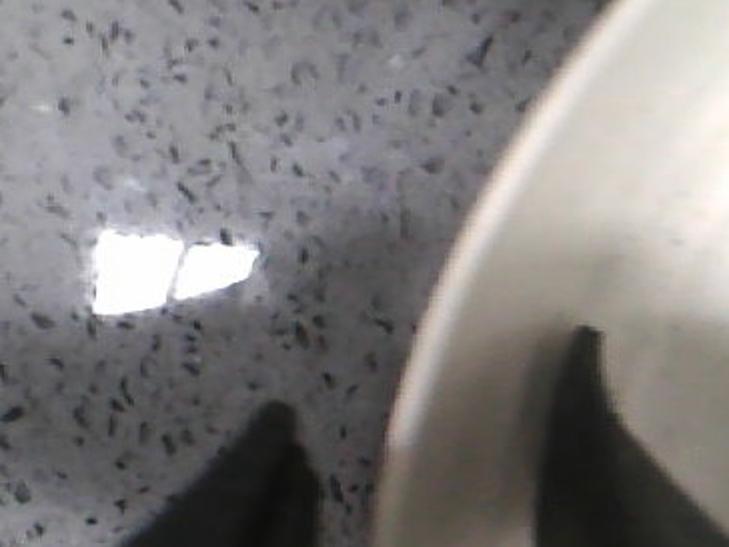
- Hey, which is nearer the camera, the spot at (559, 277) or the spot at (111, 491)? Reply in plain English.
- Of the spot at (559, 277) and the spot at (111, 491), the shallower in depth is the spot at (559, 277).
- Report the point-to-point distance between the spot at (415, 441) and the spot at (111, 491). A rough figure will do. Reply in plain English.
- The distance from the spot at (415, 441) to the spot at (111, 491) is 0.05 m.
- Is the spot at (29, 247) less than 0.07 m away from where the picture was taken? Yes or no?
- No.
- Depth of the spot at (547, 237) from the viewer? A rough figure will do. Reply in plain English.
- In this image, the depth of the spot at (547, 237) is roughly 0.11 m.
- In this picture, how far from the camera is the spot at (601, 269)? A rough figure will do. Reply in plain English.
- The distance between the lens and the spot at (601, 269) is 0.12 m.
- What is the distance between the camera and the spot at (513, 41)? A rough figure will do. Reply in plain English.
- The depth of the spot at (513, 41) is 0.12 m.
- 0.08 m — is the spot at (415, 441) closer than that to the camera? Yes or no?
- No.
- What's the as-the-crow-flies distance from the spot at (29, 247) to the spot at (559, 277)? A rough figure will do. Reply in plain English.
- The direct distance between the spot at (29, 247) and the spot at (559, 277) works out to 0.07 m.
